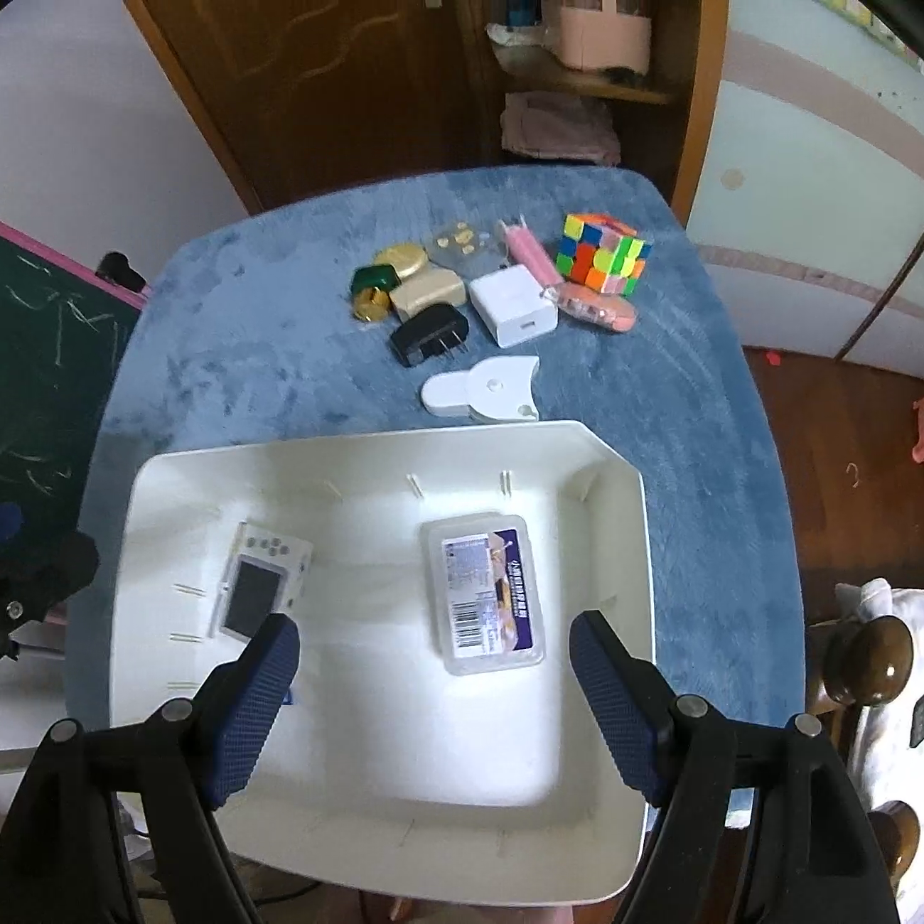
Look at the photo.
Estimate the camera's range to the white charger cube at (512, 306). (Unit: cm) Digits only. -> 31.0
How long is the black plug at (430, 335), as best you can tell (cm)? Digits only. -> 6.4
Which of these two is further from the camera: the black plug at (430, 335), the label at (487, 594)? -> black plug
Give the depth of the white tray at (160, 498) relative to the camera. (Unit: cm) Digits only. -> 27.1
